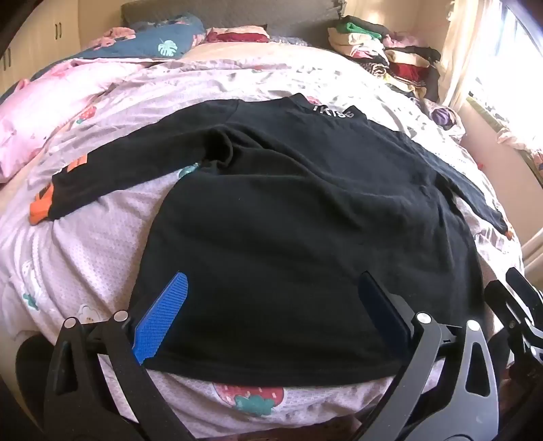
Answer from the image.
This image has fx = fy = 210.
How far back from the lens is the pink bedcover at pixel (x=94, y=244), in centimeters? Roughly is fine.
It's 16 cm away.
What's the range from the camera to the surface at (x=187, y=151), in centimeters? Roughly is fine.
24 cm from the camera.
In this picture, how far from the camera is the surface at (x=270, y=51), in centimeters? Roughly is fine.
The camera is 93 cm from the surface at (x=270, y=51).
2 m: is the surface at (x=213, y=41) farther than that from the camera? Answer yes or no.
no
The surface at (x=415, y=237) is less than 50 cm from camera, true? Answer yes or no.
yes
